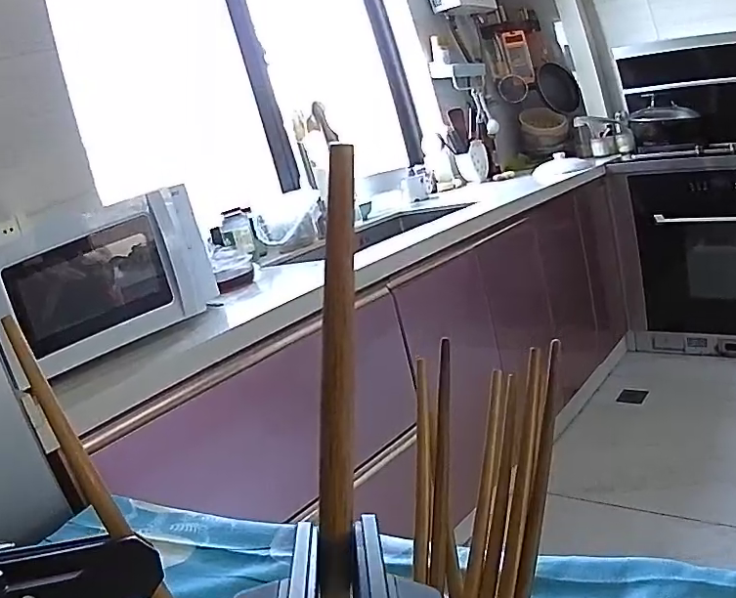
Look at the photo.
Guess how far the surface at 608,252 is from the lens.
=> around 2.13 metres
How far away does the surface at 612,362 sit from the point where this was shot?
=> around 2.17 metres
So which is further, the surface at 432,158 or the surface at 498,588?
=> the surface at 432,158
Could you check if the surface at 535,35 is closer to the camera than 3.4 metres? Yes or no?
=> yes
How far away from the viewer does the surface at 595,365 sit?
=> around 2.04 metres
